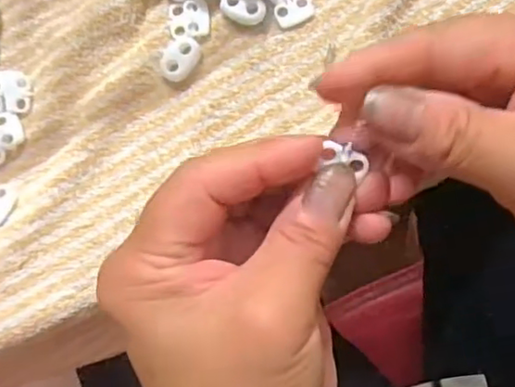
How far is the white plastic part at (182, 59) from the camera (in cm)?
29.1
